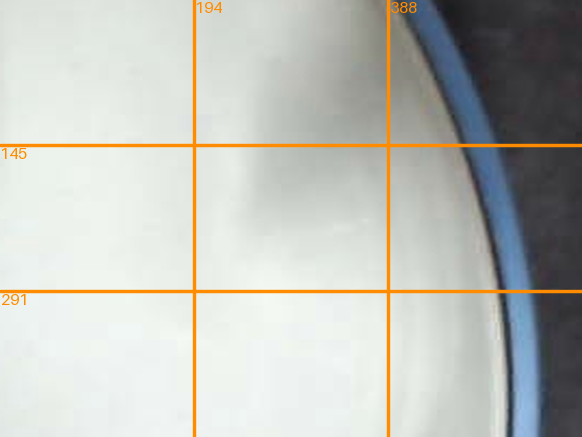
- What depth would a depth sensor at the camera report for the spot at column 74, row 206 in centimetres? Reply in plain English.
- The spot at column 74, row 206 lies at roughly 17.8 centimetres from the camera.
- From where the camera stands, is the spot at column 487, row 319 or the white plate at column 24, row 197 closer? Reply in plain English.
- Comparing the spot at column 487, row 319 with the white plate at column 24, row 197, the nearer to the camera is the spot at column 487, row 319.
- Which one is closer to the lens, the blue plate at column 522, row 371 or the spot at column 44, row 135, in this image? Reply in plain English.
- Out of the blue plate at column 522, row 371 and the spot at column 44, row 135, closest to the camera is the blue plate at column 522, row 371.
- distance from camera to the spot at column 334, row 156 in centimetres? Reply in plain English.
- Seen from the camera, the spot at column 334, row 156 lies at a depth of 15.5 centimetres.
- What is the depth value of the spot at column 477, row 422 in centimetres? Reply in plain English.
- Along the camera's viewing axis, the spot at column 477, row 422 is 14.0 centimetres out.
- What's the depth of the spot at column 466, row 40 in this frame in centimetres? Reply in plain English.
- The spot at column 466, row 40 sits 14.2 centimetres from the camera.
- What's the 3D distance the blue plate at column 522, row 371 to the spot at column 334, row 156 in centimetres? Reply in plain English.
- Straight-line distance, the blue plate at column 522, row 371 to the spot at column 334, row 156: 4.9 centimetres.
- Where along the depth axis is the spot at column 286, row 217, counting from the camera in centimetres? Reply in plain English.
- The distance between the lens and the spot at column 286, row 217 is 16.2 centimetres.
